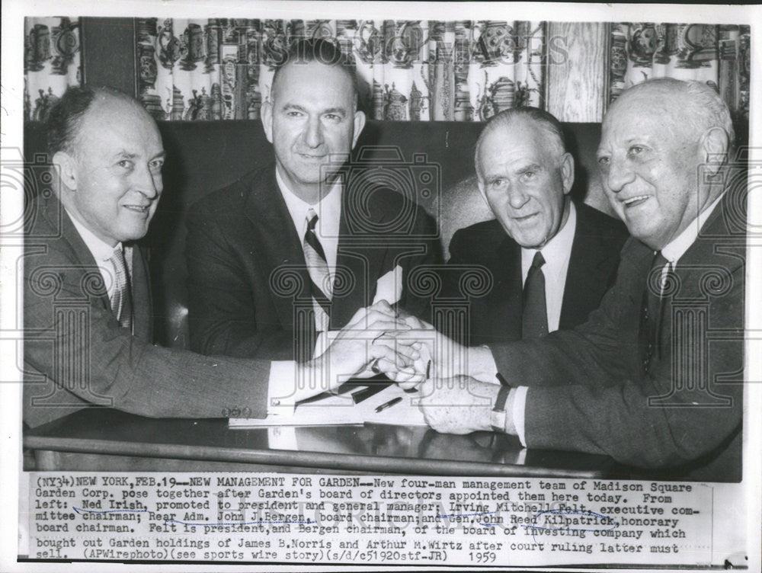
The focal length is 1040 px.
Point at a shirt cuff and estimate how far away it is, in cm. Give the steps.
Pixel: (520, 412)
Edges: (520, 386), (522, 445)
Size in the image = sqrt((522 - 520)^2 + (445 - 386)^2) = 59 px
Physical size ≈ 7.9 cm
Depth = focal length * physical size / size in the image = 1040 * 7.9 / 59 = 139.3 cm
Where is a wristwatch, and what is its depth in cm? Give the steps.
Pixel: (500, 407)
Edges: (496, 431), (504, 378)
Size in the image = sqrt((504 - 496)^2 + (431 - 378)^2) = 54 px
Physical size ≈ 7.3 cm
Depth = focal length * physical size / size in the image = 1040 * 7.3 / 54 = 140.6 cm
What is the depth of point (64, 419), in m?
1.431
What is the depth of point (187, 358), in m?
1.425
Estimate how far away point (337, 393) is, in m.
1.423
